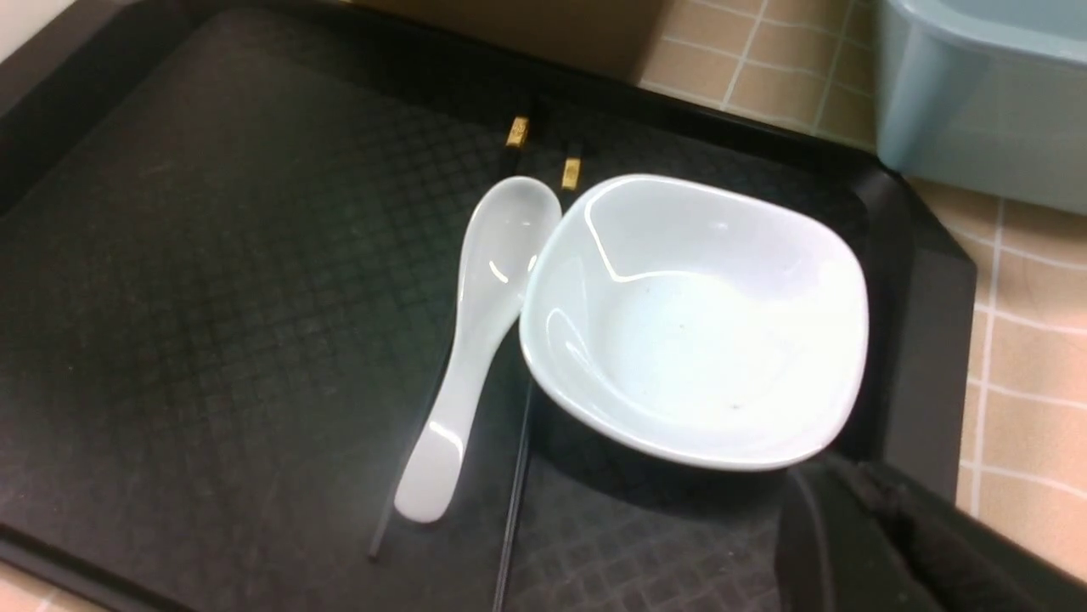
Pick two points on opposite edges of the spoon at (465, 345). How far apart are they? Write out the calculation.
Physical span: about 14.8 cm
Edge pixels: (401, 513), (530, 178)
Span in the image = sqrt((530 - 401)^2 + (513 - 178)^2) = 359 px
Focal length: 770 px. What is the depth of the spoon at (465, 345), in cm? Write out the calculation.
Distance = focal length * physical span / span in the image = 770 * 14.8 / 359 = 31.7 cm
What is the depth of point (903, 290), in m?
0.318
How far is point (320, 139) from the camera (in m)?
0.385
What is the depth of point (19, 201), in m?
0.356
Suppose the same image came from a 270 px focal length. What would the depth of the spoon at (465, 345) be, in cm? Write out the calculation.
Distance = focal length * physical span / span in the image = 270 * 14.8 / 359 = 11.1 cm
